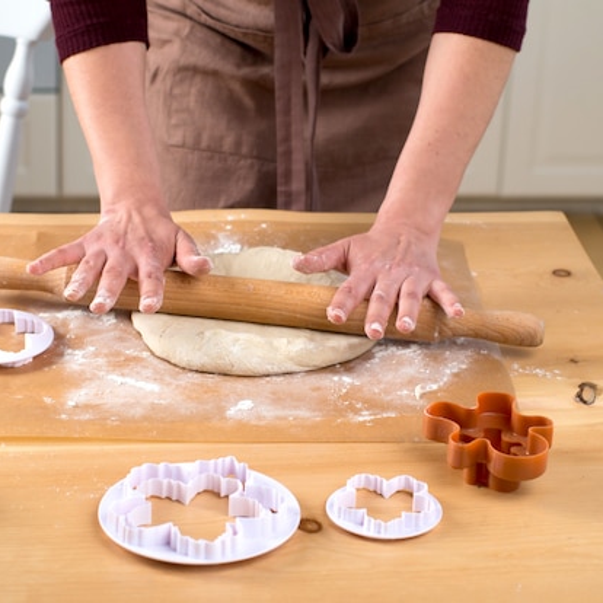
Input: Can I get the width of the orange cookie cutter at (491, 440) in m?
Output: about 0.09 m
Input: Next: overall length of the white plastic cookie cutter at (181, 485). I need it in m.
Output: about 0.12 m
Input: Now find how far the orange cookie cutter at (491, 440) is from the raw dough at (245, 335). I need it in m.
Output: about 0.21 m
